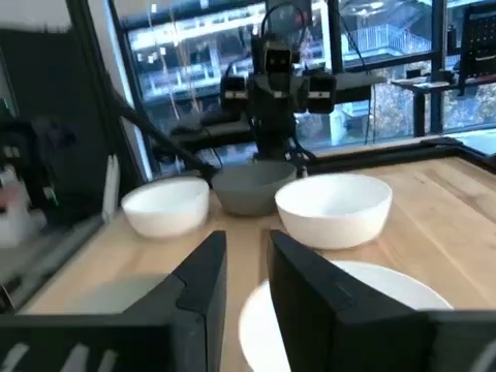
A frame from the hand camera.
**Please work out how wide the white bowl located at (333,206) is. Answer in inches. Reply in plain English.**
5.4 in, roughly.

